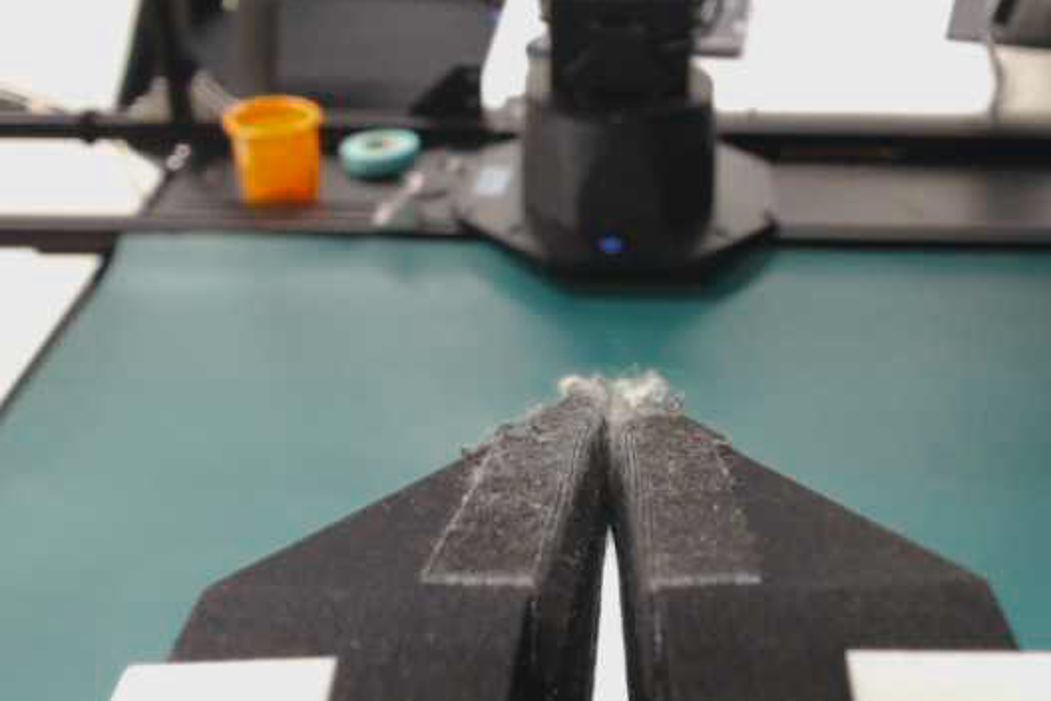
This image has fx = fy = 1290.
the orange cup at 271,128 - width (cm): 6
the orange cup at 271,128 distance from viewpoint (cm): 88
